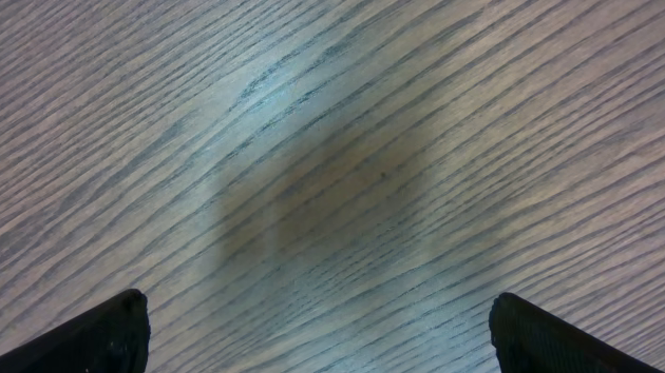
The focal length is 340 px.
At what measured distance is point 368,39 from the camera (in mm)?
157

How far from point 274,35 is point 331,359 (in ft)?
0.55

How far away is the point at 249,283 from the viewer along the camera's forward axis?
176mm

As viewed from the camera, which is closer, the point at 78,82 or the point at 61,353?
the point at 61,353

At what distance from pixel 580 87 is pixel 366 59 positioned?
4.06 inches

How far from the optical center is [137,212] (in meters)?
0.17

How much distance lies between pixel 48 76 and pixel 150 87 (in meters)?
0.05

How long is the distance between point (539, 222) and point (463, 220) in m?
0.04

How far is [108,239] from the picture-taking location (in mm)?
170

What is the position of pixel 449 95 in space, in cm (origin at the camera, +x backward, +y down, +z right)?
(-16.2, -4.3, 5.5)

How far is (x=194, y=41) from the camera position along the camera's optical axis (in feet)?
0.51

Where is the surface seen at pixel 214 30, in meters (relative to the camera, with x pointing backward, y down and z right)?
(-0.155, -0.072, -0.054)

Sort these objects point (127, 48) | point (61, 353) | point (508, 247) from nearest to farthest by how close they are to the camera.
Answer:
1. point (61, 353)
2. point (127, 48)
3. point (508, 247)

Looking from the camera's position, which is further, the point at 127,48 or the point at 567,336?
the point at 127,48

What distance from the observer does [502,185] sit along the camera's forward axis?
17.1cm

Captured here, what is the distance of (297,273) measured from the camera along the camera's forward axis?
0.18 metres

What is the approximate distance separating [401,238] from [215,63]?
0.404 feet

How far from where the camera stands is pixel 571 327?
73 mm

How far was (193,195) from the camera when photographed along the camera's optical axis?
167 mm

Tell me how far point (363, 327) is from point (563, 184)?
125 mm

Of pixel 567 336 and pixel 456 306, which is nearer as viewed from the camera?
pixel 567 336

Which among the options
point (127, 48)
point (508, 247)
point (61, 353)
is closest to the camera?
point (61, 353)

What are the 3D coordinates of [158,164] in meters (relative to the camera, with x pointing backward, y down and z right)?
(-0.164, -0.011, -0.084)
